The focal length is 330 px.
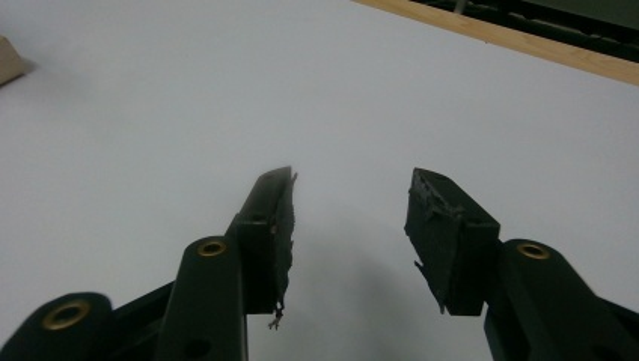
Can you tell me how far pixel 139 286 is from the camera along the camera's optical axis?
154 millimetres

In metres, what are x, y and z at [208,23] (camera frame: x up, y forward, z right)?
(0.154, 0.320, -0.108)

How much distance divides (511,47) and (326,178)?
0.966 feet

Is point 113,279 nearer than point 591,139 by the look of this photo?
Yes

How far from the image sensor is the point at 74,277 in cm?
15.6

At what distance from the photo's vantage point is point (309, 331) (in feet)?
0.477

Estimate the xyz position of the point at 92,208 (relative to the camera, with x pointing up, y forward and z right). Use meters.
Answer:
(-0.016, 0.181, -0.126)

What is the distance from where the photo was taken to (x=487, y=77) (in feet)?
0.934

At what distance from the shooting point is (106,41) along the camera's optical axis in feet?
0.955

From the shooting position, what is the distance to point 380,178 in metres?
0.204

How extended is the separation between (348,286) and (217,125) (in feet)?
0.463

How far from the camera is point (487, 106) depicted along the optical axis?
0.847ft

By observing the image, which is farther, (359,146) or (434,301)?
(359,146)

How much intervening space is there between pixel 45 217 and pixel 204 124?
10.4 cm

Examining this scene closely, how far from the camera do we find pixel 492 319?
0.072 metres

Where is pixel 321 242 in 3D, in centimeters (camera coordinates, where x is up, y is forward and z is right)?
(-3.3, 17.4, 0.1)

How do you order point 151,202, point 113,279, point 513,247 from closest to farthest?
point 513,247, point 113,279, point 151,202

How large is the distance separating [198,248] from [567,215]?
212mm

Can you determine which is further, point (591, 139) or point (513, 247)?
point (591, 139)

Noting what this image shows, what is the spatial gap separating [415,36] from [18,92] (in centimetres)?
33.7

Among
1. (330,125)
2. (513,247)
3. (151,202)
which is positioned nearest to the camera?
(513,247)

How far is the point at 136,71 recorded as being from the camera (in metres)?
0.264

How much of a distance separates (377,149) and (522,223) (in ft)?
0.314
